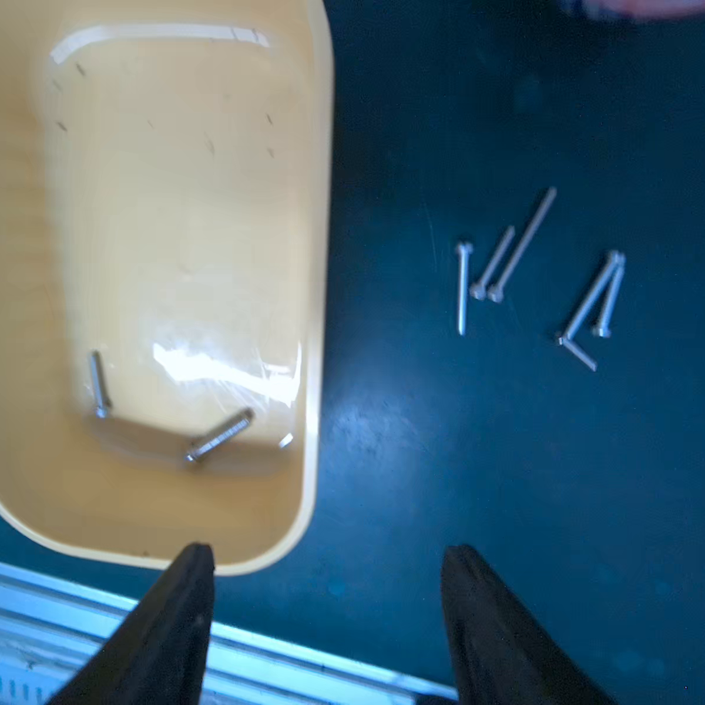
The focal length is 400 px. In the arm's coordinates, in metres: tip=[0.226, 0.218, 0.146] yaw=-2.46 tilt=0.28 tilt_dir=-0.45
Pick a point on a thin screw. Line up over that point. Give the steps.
Thin screw: pixel (551, 192)
Where the gripper would land: (346, 386)
Error right in the image ≈ 0.096 m
Error up in the image ≈ 0.098 m
Image right, in the arm's axes = (cos(yaw), sin(yaw)) = (cos(-2.46), sin(-2.46)) = (-0.777, -0.630)
Image up, in the arm's axes = (-sin(yaw), cos(yaw)) = (0.630, -0.777)
Move = error right * image right + error up * image up = 0.096 * (-0.777, -0.630) + 0.098 * (0.630, -0.777) = (-0.013, -0.137) m
New position = tip + move = (0.226, 0.218) + (-0.013, -0.137) = (0.213, 0.081) m
Distance to move = sqrt((-0.013)^2 + (-0.137)^2) = 0.138 m
Lined up already (within 0.02 m)? 0.138 >= 0.02, so no
